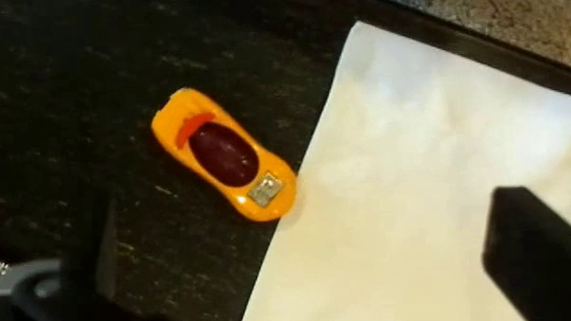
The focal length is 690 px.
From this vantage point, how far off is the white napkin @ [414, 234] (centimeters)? It's 33.2 centimeters away.
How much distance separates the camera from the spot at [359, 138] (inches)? Around 12.8 inches.
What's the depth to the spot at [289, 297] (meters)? Somewhere near 0.329 meters.
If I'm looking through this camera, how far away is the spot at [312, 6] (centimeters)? The camera is 32.0 centimeters from the spot at [312, 6].
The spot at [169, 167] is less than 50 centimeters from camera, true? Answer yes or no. Yes
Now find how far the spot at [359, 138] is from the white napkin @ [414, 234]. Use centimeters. Roughly 5.0 centimeters.
